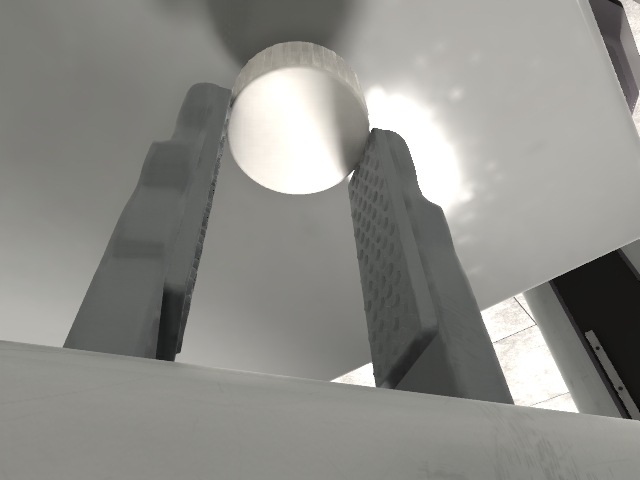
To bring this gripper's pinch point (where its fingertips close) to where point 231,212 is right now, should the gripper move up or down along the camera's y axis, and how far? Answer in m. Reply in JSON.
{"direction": "down", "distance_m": 0.024}

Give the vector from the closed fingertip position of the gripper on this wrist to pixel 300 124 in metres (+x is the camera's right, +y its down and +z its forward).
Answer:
(0.002, 0.005, -0.016)

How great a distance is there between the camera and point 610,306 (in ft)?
2.136

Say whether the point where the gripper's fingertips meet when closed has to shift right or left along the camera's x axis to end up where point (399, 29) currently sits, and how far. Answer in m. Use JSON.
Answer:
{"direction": "right", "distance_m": 0.034}

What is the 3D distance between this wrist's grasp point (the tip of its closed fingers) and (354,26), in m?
0.039

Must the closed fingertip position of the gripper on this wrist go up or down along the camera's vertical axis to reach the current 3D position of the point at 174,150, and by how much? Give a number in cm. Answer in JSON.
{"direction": "down", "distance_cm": 1.8}

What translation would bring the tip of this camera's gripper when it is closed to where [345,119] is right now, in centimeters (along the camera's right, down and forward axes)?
(1.5, 0.4, -1.7)

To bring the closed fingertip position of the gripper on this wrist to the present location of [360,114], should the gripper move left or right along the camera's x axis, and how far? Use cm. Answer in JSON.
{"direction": "right", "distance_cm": 1.9}

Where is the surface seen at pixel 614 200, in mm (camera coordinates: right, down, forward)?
(130, -17, 204)

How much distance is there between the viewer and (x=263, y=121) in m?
0.124

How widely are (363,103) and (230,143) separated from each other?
3.8 centimetres

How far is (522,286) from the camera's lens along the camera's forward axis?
0.241 metres

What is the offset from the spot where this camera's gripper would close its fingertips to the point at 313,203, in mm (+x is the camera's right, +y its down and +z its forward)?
(5, 21, 56)

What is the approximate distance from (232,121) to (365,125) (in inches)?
1.41

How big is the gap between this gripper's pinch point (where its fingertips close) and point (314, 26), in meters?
0.034

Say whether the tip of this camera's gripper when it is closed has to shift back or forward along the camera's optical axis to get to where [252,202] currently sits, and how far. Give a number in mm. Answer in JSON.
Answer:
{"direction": "forward", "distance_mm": 55}

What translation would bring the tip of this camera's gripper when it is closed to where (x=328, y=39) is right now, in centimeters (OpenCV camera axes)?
(1.0, -3.0, 1.0)

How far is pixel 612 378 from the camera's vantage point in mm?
596

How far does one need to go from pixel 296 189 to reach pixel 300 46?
40 millimetres

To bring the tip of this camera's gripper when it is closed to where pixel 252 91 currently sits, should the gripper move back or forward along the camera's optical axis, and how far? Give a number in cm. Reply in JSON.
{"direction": "back", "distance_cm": 2.3}
